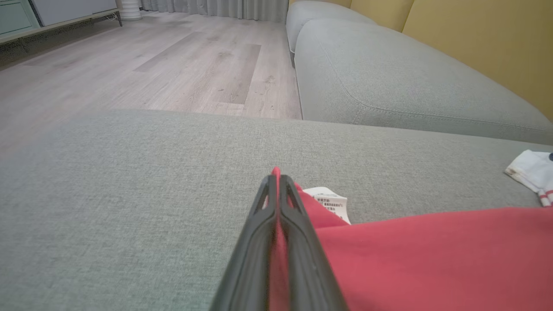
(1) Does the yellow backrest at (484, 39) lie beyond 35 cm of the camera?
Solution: Yes
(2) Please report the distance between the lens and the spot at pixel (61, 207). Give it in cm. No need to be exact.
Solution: Approximately 15 cm
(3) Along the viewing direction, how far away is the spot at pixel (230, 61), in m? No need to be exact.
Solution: Approximately 1.55 m
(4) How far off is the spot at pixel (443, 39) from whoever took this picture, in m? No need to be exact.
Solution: Approximately 0.92 m
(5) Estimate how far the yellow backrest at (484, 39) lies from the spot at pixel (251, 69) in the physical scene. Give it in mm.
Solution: Approximately 1197 mm
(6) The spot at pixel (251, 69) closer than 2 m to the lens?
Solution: Yes
